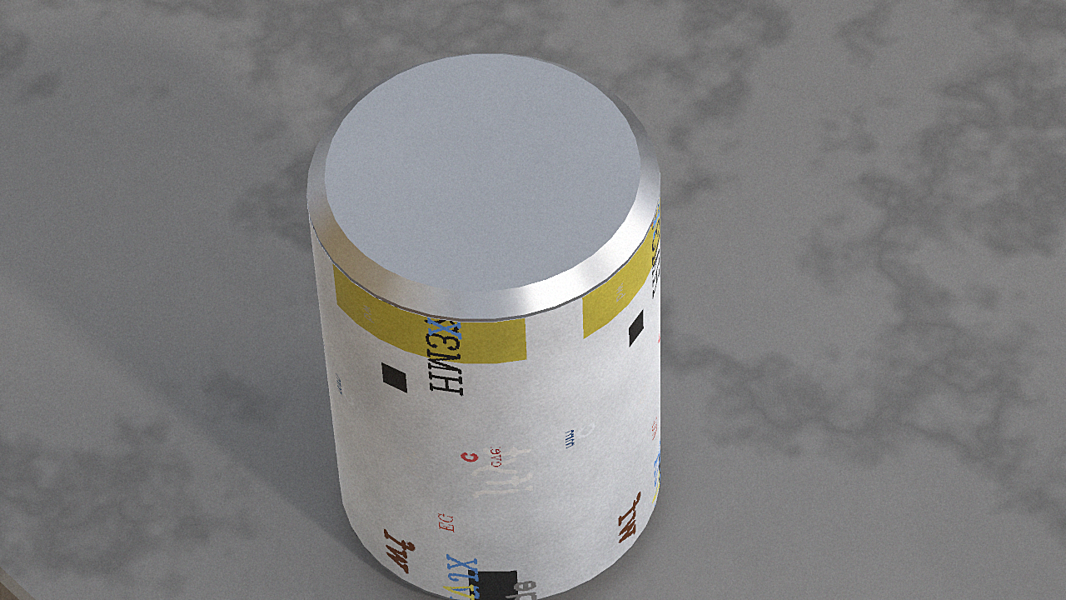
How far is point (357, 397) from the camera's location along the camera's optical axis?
0.782m

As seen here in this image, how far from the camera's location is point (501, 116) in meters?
0.770

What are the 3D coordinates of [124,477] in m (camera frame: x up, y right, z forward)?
(-0.041, -0.095, 0.850)

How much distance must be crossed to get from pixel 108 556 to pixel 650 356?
0.139 m

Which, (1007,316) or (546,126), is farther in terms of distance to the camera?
(1007,316)

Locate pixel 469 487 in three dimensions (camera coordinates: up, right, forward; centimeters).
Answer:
(-4.0, -1.4, 78.5)

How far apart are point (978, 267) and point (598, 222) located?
0.534 feet

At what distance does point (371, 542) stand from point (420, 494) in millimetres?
36

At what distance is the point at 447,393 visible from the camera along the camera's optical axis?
76.1 cm

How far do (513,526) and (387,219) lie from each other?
0.083 metres

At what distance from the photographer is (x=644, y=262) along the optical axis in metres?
0.759

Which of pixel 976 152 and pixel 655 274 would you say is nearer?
pixel 655 274

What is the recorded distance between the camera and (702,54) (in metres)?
0.930

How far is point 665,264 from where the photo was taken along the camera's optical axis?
0.887m

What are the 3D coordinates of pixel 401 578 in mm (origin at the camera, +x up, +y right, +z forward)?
(-63, -30, 824)

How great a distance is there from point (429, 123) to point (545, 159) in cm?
2.7

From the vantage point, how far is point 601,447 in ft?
2.586

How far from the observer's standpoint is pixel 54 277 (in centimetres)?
89.0

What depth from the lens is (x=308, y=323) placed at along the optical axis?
0.878 metres

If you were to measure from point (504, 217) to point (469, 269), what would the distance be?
0.61 inches
